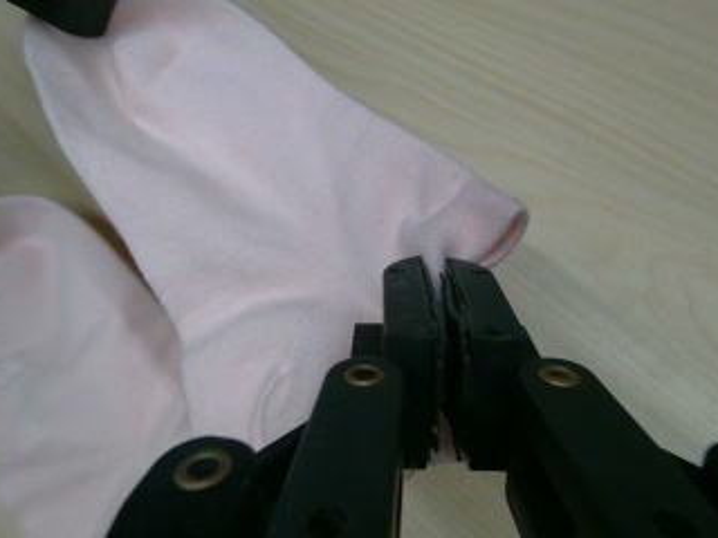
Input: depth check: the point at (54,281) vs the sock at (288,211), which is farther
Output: The point at (54,281)
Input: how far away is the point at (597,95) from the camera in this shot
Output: 8.0 in
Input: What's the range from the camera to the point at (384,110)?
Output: 8.7 in
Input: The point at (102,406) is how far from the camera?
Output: 7.1 in
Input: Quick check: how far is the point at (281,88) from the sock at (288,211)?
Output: 1.9 in
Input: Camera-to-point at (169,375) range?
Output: 7.1 in
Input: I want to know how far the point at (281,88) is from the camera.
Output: 6.3 in
